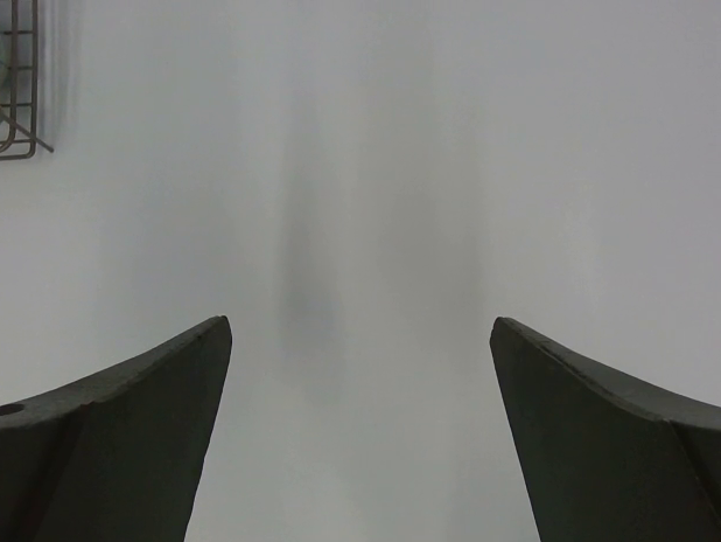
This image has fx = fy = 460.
what depth is the surface at (15, 322) at
Roughly is fine. Don't use digits.

Thirty-four centimetres.

The surface at (547, 463) or the surface at (583, 129), farther from camera?

The surface at (583, 129).

Guess how far the surface at (424, 456) is from the lens. Roughly is fine. Don't use digits.

Thirty-five centimetres.

As seen in the photo, which lies farther from the camera: the surface at (628, 74) or the surface at (188, 336)?

The surface at (628, 74).

Work out how far the surface at (440, 81) is from the camera's viewpoint. Roughly is fine. Don't use digits.

Thirty-nine centimetres.

Measure how far the surface at (628, 74) and the surface at (424, 456) are from each other. Roughly is fine. Don't use digits.

Thirty-seven centimetres.

how far is it the surface at (15, 322) to the surface at (188, 336)
Roughly is fine. Don't use digits.

Thirty-one centimetres.

